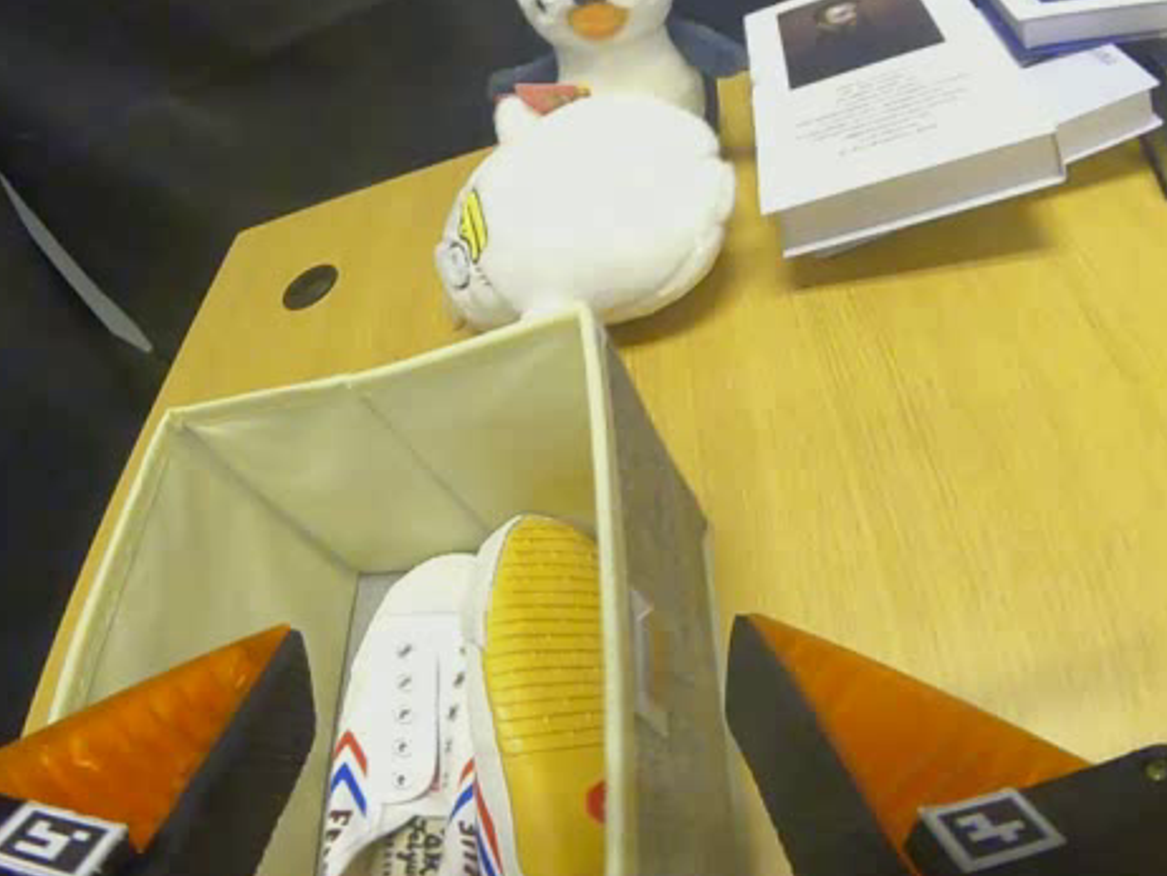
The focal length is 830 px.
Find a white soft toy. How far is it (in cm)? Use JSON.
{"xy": [587, 220], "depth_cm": 45.2}
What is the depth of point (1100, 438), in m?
0.32
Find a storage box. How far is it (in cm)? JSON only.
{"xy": [329, 480], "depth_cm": 35.3}
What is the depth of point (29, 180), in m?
0.92
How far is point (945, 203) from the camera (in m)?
0.39
